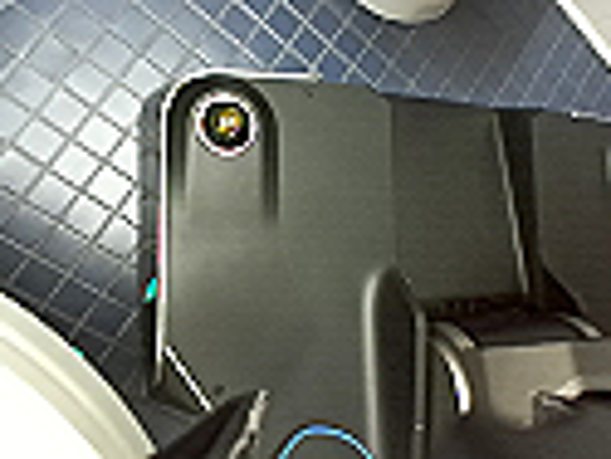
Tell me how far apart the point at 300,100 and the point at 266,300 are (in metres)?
0.197

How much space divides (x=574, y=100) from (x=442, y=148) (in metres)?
0.589

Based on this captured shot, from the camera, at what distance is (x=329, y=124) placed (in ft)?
1.445

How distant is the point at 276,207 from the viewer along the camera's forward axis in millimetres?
412

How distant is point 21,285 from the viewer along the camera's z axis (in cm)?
59.7

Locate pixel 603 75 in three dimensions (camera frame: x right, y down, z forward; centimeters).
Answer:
(65.6, -33.9, 94.2)

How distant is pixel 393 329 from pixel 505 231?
0.723ft

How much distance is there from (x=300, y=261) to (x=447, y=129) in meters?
0.267

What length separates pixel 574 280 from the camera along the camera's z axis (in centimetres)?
51.7

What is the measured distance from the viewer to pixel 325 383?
0.404 metres

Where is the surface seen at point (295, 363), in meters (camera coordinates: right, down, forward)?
(-0.009, 0.123, 0.398)

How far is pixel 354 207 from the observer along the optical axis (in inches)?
17.23

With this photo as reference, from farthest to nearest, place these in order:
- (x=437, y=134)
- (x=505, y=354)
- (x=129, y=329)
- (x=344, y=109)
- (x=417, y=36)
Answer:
(x=417, y=36) → (x=129, y=329) → (x=437, y=134) → (x=344, y=109) → (x=505, y=354)

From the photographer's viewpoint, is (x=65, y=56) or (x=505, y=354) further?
(x=65, y=56)

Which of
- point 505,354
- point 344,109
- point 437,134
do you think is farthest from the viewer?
point 437,134

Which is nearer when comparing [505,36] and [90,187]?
[90,187]

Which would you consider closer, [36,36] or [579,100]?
[36,36]

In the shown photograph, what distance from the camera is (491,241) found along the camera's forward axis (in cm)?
51.9

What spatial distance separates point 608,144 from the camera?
55.5cm

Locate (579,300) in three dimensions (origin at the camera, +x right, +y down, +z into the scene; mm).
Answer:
(306, 79, 474)

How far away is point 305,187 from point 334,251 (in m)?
0.068

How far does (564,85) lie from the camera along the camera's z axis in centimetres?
90.4

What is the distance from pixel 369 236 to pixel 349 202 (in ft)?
0.130
